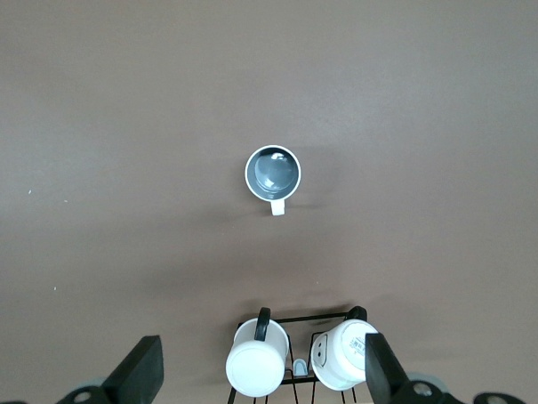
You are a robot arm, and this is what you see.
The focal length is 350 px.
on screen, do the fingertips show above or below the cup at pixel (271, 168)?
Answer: below
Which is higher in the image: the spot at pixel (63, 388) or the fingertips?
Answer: the fingertips
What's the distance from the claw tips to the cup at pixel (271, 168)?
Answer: 44.8 cm
